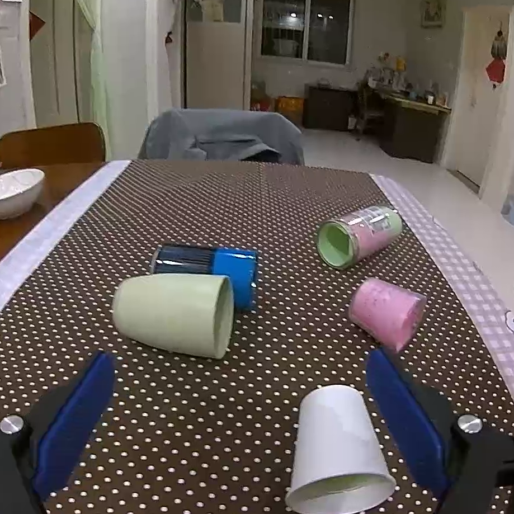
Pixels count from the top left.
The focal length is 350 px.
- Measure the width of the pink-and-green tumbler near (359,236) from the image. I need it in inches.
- Approx. 2.5 in
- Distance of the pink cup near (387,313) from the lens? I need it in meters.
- Approx. 0.319 m
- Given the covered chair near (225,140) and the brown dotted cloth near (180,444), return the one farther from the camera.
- The covered chair
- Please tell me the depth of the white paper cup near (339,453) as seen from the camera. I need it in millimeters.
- Approx. 183 mm
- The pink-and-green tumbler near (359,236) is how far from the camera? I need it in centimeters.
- Approx. 43.4 cm
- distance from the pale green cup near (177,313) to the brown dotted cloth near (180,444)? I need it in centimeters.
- Approx. 11.2 cm
